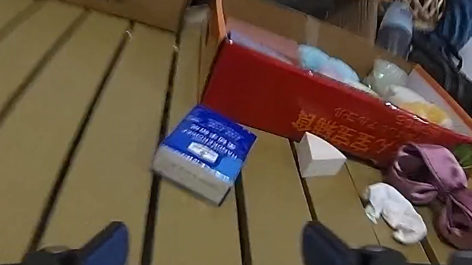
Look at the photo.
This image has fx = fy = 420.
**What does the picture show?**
A gripper's view of a tan slatted surface with a blue and white package, a few small items and an open red box full of things.

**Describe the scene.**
A blue and white package, a small white block, a crumpled white cloth item and a purple fabric item lie on a tan slatted surface. Behind them is an open red box holding assorted items. Blurry dark gripper tips show along the bottom edge.

**The small white box at (320, 157): how wide?**
1.7 inches

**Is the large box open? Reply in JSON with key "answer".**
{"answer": "yes"}

**Please give distance of the small white box at (320, 157) from the slatted tan table at (27, 143).**
9.0 inches

